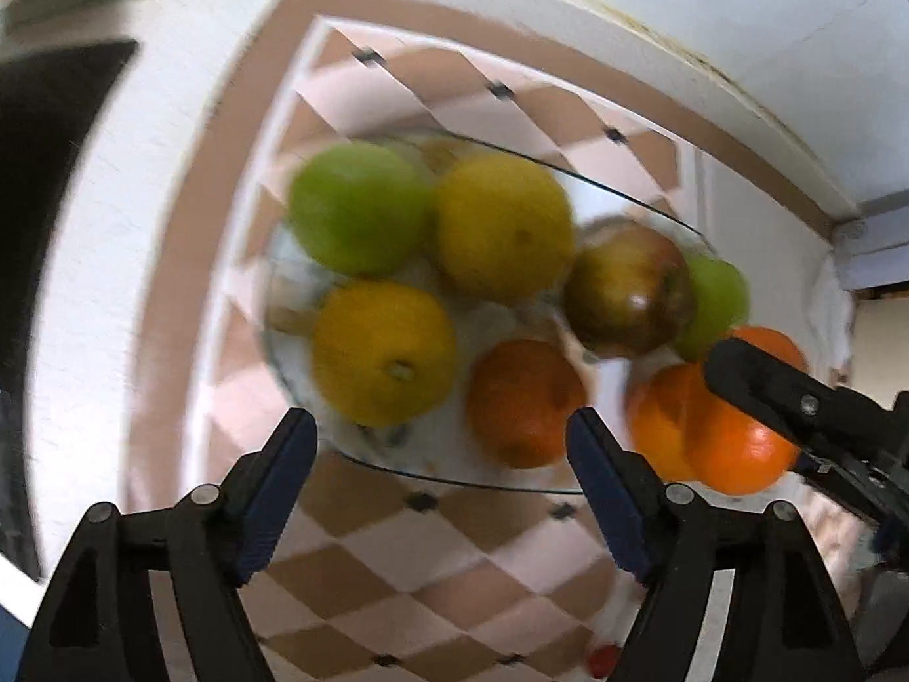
Depth estimate for the brownish fruit at column 627, row 292, please. Measure in mm. Digits only. -> 159
In the real world, how wide is the green apple at column 357, row 206? Measure in mm. Digits only. -> 51
Camera distance of the orange at column 521, row 398? Measure in mm. Digits only. -> 154
What depth would a depth sensor at the camera report for the green apple at column 357, row 206? Measure in mm. Digits only. -> 135
Any idea how far the green apple at column 357, row 206 is from the brownish fruit at column 627, row 292? Measure in mm. Digits only. -> 115
